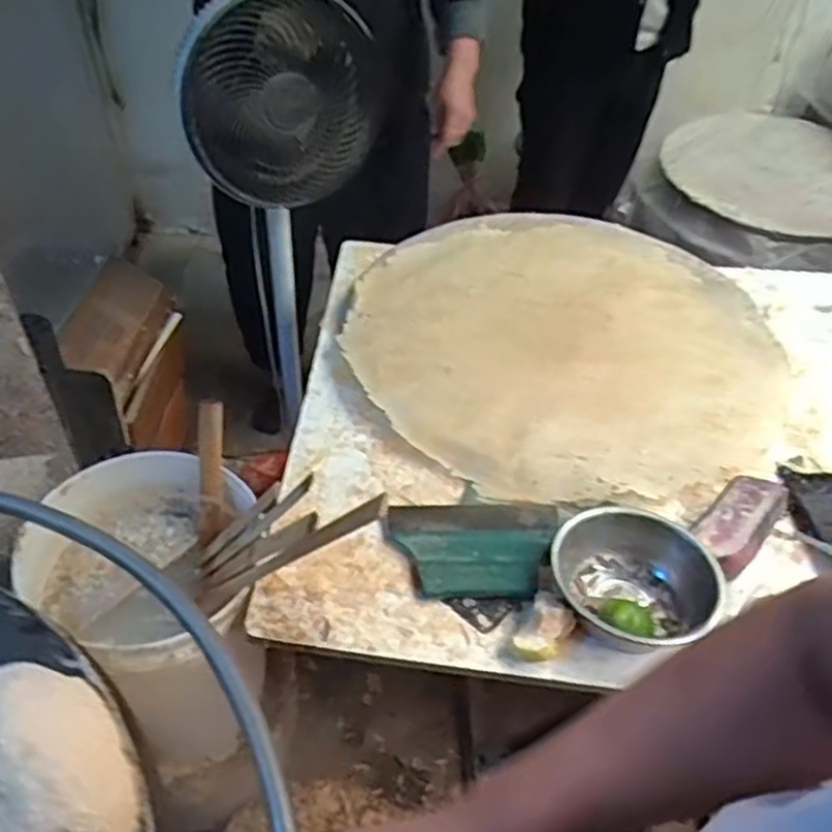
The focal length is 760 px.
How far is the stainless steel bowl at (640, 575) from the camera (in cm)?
80.3
